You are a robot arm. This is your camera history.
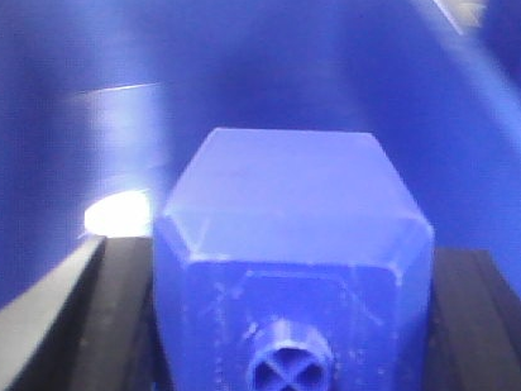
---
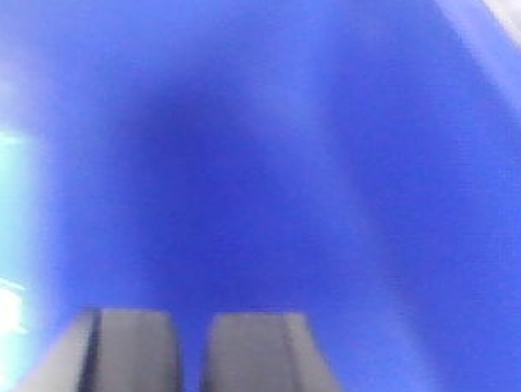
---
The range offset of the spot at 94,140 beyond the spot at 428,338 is 4.2 inches.
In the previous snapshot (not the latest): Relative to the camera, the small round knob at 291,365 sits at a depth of 3.6 inches.
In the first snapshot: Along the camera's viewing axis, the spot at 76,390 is 3.4 inches out.
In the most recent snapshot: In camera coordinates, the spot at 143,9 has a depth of 19.8 inches.
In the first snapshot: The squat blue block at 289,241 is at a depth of 3.6 inches.
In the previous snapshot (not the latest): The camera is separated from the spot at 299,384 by 3.7 inches.
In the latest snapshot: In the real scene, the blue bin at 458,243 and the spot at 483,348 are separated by 1.9 inches, point to point.
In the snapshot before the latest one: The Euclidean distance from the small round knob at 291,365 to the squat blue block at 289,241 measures 0.7 inches.
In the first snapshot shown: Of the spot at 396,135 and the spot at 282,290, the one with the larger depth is the spot at 396,135.
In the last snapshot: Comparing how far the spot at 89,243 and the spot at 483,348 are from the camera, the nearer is the spot at 483,348.
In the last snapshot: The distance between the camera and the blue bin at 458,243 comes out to 15.9 inches.
